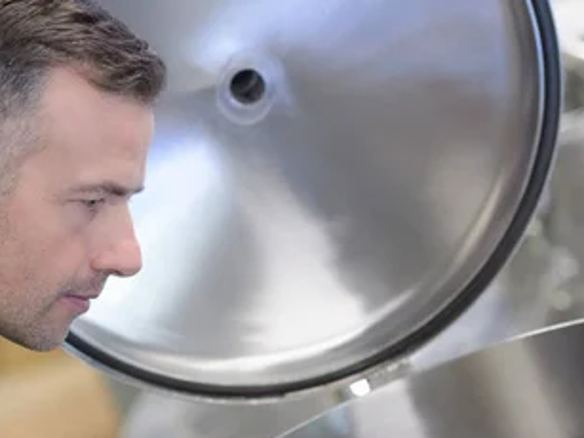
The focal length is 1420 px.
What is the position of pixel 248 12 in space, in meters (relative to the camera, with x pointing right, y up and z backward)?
(-0.04, 0.19, -1.32)

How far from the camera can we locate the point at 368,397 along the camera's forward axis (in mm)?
1255

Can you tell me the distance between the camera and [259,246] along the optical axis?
1.38m

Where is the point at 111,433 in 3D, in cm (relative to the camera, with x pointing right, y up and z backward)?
(-64, -76, -502)

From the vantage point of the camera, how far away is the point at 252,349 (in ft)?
4.53

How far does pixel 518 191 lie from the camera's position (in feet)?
4.39

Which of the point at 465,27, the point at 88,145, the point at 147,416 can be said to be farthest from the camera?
the point at 147,416

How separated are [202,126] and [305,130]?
0.32 feet

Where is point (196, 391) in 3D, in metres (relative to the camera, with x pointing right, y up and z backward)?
(-0.09, -0.16, -1.33)

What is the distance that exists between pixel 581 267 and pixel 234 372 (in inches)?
24.9

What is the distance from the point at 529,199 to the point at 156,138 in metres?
0.35

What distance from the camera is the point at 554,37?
130 cm

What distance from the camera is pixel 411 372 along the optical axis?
1.33m

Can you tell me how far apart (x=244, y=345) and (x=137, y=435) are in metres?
0.92

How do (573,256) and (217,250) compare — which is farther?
(573,256)

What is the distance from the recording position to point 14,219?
113 cm

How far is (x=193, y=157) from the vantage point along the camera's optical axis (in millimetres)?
1348

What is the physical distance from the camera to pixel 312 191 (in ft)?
4.50

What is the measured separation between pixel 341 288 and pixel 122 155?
1.12ft

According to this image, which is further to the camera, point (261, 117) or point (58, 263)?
point (261, 117)

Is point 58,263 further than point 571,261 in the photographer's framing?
No

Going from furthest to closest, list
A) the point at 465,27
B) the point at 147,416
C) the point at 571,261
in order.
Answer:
1. the point at 147,416
2. the point at 571,261
3. the point at 465,27

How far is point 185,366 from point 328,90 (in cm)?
30
